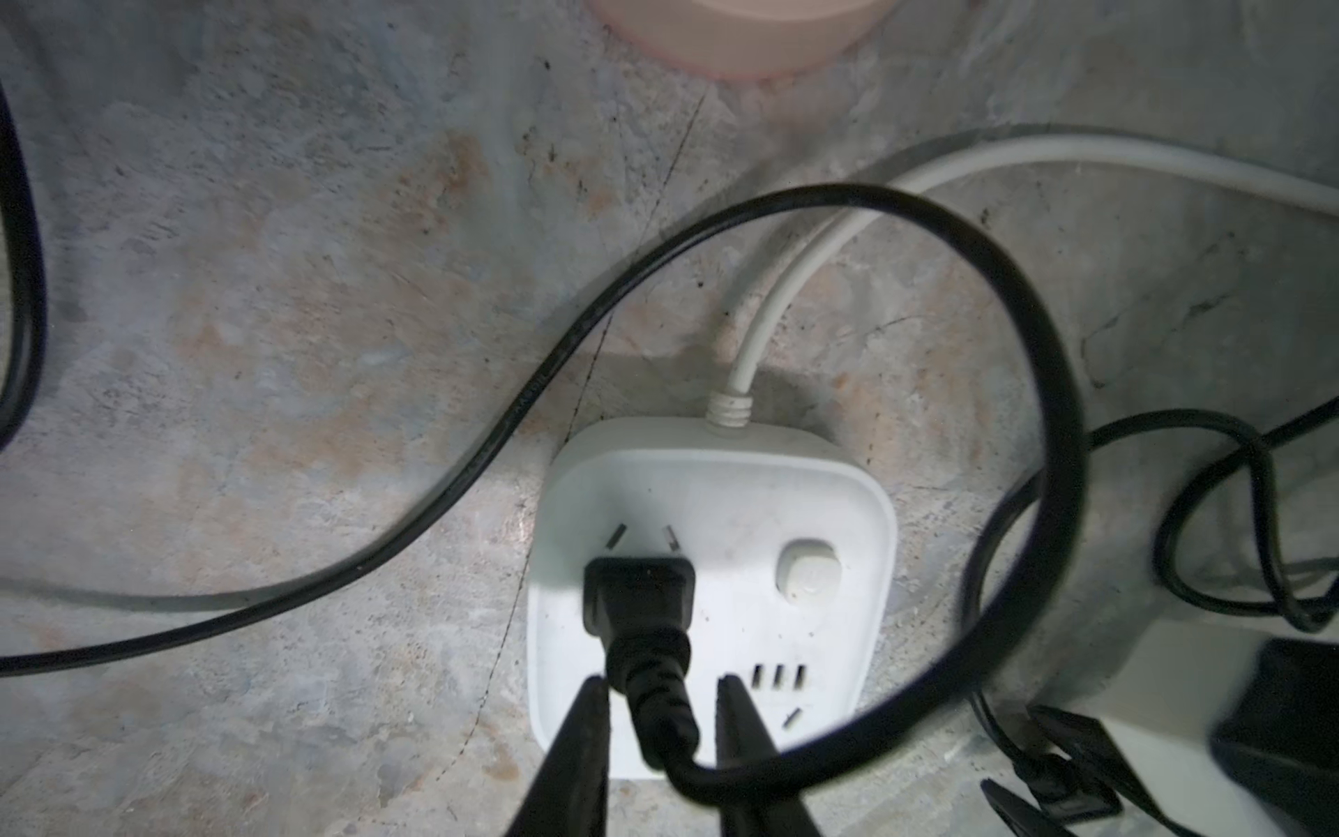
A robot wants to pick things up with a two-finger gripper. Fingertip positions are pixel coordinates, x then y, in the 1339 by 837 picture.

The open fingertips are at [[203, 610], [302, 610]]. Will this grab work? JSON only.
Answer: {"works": false, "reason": "slips"}

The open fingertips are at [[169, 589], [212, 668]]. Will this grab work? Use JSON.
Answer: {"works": false, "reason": "slips"}

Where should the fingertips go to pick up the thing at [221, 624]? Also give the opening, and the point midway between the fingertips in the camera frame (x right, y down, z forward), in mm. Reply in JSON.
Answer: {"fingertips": [[256, 559], [309, 634]], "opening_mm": 27, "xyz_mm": [-112, 47, 139]}

